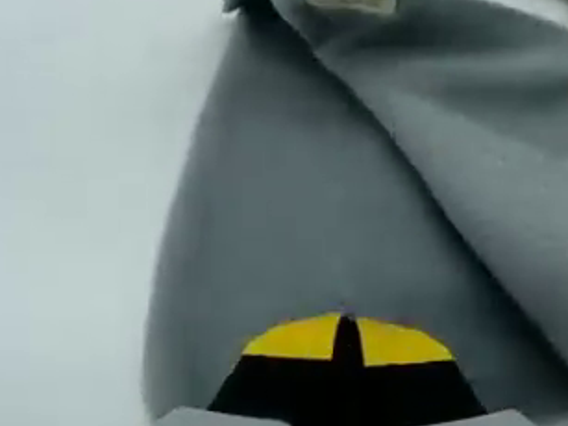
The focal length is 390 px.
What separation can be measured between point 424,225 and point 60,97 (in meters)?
0.199

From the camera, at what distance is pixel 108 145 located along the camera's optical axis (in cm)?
17.1

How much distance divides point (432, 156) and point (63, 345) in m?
0.162

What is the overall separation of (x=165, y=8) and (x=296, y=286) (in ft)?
0.765

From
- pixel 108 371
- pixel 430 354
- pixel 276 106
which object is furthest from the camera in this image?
pixel 276 106

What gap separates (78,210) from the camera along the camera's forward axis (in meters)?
0.148

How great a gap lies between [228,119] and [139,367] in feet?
0.385

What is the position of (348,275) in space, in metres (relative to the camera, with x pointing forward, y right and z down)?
(0.136, 0.022, 0.022)

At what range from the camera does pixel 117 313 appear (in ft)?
0.411

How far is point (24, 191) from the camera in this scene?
150 millimetres

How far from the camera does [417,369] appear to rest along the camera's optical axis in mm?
84

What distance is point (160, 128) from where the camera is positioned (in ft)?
0.590

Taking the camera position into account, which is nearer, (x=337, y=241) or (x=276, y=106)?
(x=337, y=241)

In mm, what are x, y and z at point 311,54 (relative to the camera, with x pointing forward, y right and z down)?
(210, 14, -90)

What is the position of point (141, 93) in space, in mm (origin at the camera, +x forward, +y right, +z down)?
(195, -78, -61)

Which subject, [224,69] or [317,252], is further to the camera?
[224,69]

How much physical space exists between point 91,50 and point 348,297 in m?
0.215

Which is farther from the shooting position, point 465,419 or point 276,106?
point 276,106

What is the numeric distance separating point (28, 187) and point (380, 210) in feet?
0.509

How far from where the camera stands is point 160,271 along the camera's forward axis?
0.445 feet

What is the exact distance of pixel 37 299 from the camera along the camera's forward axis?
124mm

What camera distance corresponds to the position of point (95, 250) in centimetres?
13.9

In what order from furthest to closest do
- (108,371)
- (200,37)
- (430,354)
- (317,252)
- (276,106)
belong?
(200,37) > (276,106) > (317,252) > (108,371) > (430,354)
